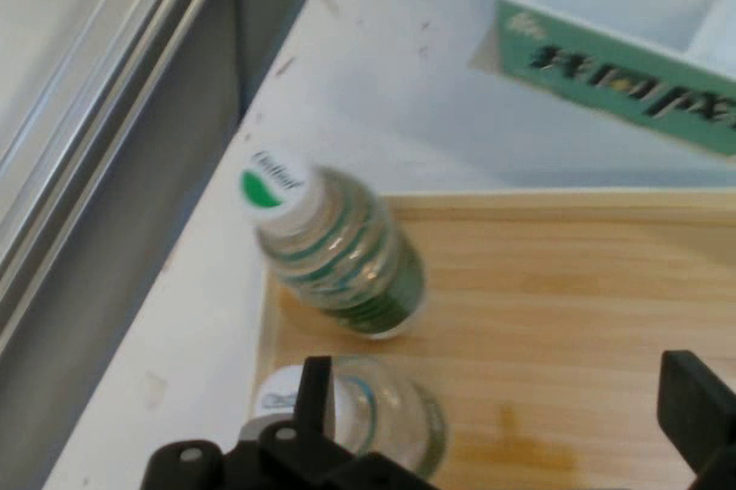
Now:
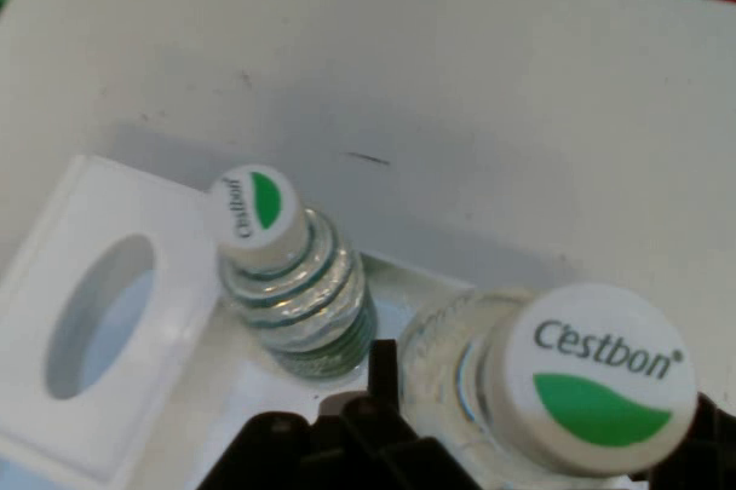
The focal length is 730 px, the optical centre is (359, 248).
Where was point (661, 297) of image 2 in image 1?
out of view
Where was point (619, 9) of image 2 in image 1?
out of view
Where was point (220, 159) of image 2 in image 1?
out of view
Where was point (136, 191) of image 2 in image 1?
out of view
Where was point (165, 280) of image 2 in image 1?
out of view
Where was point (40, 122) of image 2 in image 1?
out of view
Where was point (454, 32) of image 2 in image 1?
out of view
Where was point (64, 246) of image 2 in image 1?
out of view
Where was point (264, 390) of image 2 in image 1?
out of view
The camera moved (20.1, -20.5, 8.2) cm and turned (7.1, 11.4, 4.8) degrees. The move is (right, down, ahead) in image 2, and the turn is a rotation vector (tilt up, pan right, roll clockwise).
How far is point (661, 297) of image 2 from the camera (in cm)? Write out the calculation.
Same point in image 1: out of view, so can't triangulate
Estimated depth ~ 41.2 cm
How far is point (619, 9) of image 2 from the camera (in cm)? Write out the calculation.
Same point in image 1: out of view, so can't triangulate
Estimated depth ~ 48.5 cm
